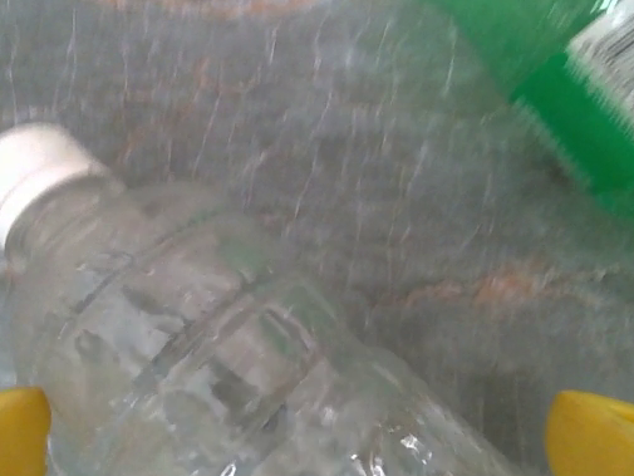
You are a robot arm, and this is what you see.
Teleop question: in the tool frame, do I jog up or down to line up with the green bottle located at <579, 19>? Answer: up
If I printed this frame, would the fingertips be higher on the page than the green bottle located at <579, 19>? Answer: no
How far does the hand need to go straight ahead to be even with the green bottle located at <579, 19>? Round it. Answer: 0.03 meters
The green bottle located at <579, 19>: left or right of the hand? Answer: right
